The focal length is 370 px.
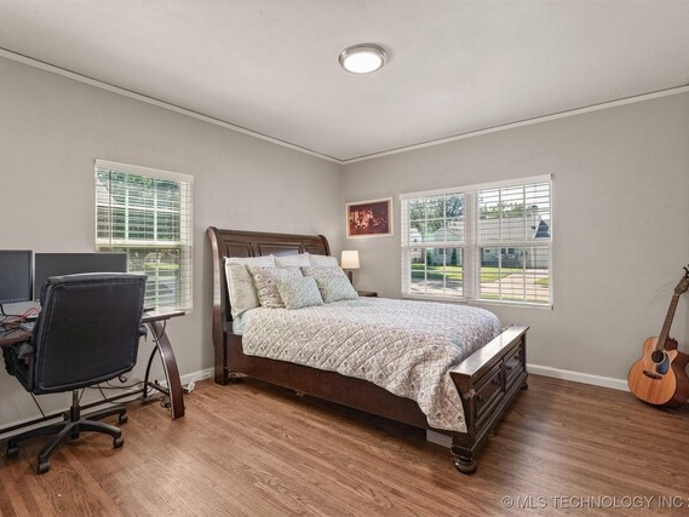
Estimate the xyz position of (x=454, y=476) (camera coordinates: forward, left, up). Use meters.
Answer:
(2.00, -0.60, -1.18)

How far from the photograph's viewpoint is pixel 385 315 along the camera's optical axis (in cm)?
285

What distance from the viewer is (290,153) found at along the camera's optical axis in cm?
452

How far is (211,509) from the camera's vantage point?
1726 mm

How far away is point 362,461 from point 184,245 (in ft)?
8.05

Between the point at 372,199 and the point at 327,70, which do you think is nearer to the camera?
the point at 327,70

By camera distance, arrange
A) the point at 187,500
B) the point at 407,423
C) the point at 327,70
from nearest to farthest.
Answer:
the point at 187,500
the point at 407,423
the point at 327,70

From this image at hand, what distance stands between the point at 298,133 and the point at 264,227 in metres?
1.12

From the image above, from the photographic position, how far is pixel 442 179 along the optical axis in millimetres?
4332

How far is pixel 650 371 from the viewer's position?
2.91 meters

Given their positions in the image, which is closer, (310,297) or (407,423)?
(407,423)

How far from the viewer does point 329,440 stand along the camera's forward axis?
2.40 m

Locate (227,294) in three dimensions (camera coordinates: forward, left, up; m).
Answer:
(3.51, 1.14, -0.35)

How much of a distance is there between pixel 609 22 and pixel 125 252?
146 inches

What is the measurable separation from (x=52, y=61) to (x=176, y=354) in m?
2.46

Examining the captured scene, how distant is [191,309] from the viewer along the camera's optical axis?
345cm

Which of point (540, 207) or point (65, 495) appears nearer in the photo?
point (65, 495)

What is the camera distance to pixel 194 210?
348 cm

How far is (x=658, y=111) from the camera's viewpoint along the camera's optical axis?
10.3 feet

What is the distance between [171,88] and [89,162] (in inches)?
34.8

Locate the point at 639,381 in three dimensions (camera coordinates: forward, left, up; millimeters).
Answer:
(2967, -2344, -982)

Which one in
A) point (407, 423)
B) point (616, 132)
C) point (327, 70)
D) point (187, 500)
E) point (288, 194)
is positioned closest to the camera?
point (187, 500)

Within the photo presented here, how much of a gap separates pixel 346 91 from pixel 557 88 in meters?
1.74
